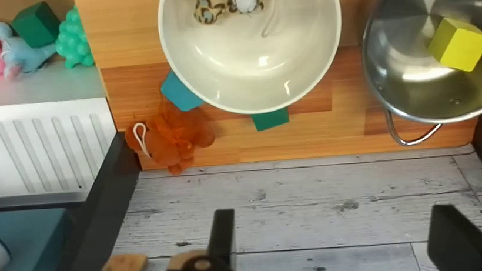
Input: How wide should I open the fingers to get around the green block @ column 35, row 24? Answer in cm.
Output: 3.9 cm
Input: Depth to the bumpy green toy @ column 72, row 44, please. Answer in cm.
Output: 41.8 cm
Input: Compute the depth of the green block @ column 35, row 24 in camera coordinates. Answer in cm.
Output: 41.3 cm
